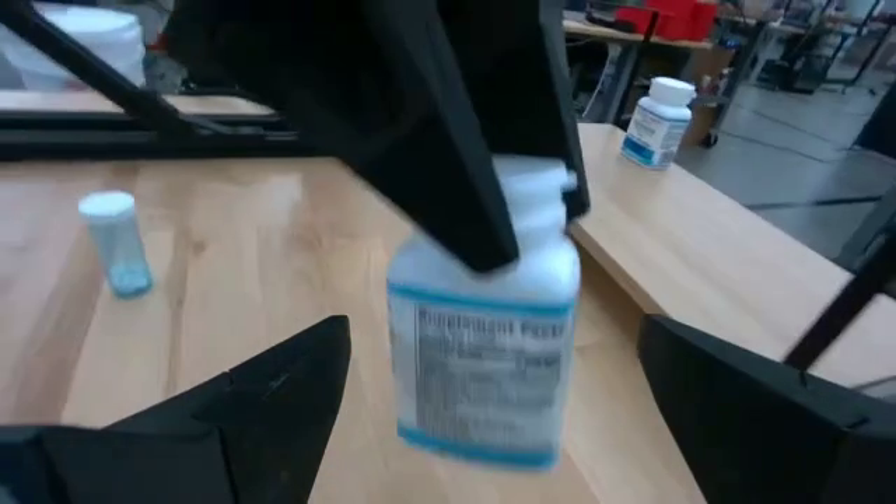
> Which side of the white bottle @ (480, 326) is the white cap @ (674, 91) on in the image, left or right?
A. right B. left
A
> Seen from the camera, does the white bottle @ (480, 326) appear closer or farther than the white cap @ (674, 91)?
A. closer B. farther
A
> In the photo, which way is away from the white cap @ (674, 91) for the gripper, vertically speaking?
A. up B. down
B
> Should the white bottle @ (480, 326) go down or up in the frame in order to reach the white cap @ (674, 91)?
A. down B. up
B
